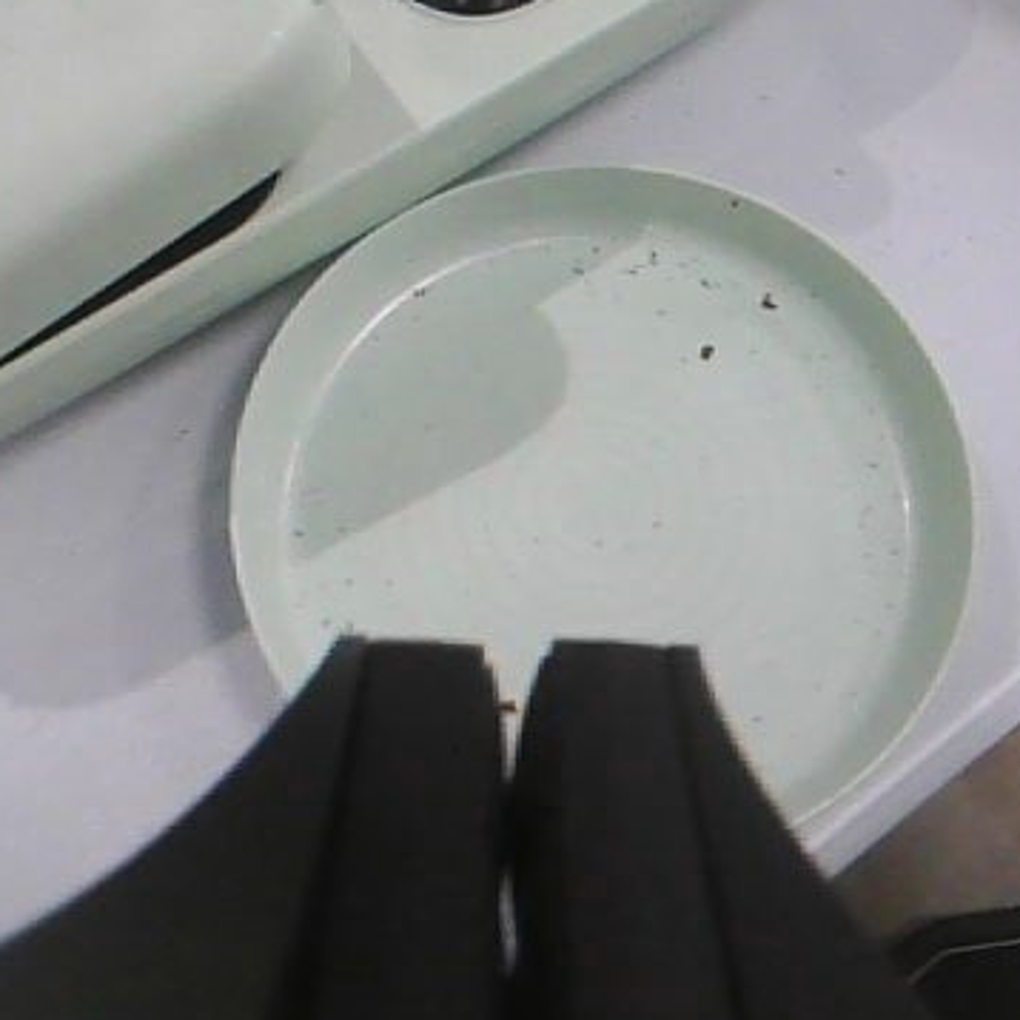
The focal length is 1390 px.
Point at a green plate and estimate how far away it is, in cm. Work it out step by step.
Location: (588, 403)
Edge pixels: (257, 373), (969, 556)
Size in pixels = sqrt((969 - 257)^2 + (556 - 373)^2) = 735 px
Real size ≈ 18.4 cm
Depth = focal length * real size / size in pixels = 1390 * 18.4 / 735 = 34.8 cm
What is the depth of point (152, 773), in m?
0.340
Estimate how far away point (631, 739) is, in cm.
9.9
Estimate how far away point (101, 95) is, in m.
0.285
